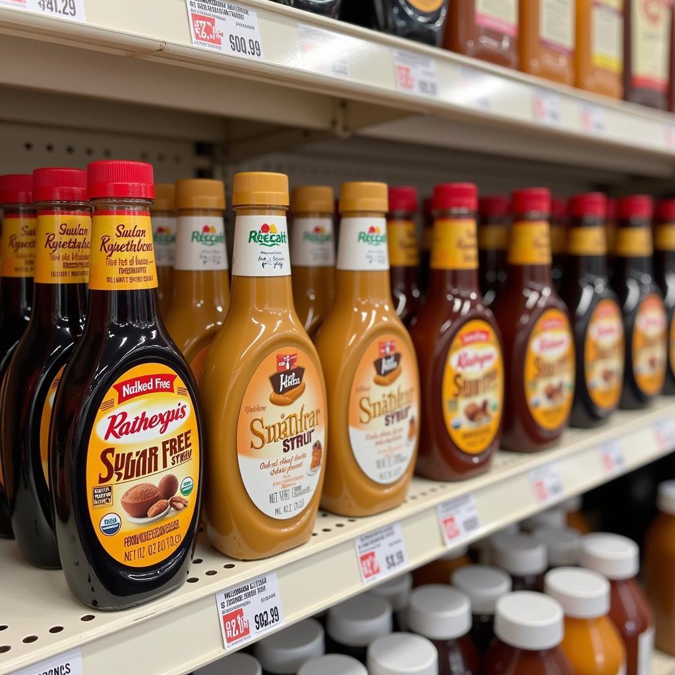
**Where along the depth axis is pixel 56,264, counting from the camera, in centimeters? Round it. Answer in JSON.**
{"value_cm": 57}

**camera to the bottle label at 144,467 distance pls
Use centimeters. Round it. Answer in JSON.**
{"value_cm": 54}

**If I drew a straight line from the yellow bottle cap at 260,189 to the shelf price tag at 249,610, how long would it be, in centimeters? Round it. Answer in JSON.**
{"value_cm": 23}

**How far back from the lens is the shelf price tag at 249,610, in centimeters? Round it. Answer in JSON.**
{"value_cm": 57}

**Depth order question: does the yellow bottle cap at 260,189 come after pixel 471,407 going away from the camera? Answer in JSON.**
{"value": false}

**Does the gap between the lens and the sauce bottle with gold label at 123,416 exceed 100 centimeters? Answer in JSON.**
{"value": false}

